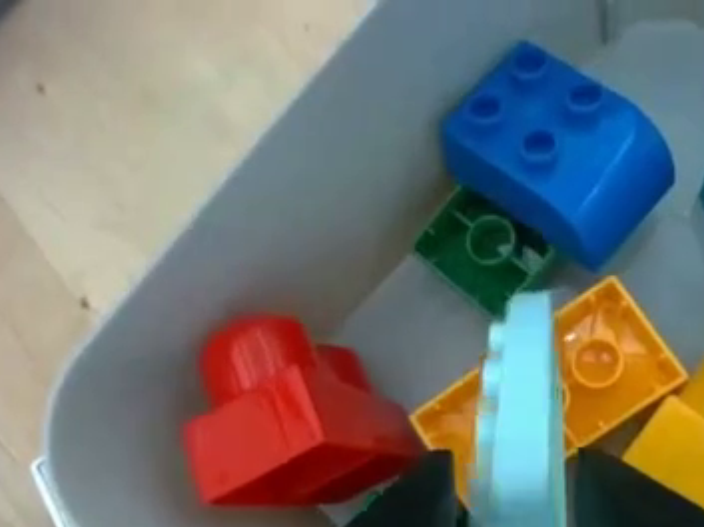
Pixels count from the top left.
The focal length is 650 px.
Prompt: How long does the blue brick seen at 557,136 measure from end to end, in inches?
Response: 2.0

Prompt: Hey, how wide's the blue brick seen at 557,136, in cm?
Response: 3.5

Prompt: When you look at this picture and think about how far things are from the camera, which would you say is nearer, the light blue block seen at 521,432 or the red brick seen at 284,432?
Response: light blue block

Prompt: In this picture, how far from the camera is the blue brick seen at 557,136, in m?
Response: 0.144

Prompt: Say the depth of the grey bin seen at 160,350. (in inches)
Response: 5.5

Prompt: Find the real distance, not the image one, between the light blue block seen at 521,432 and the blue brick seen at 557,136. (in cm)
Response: 8.2

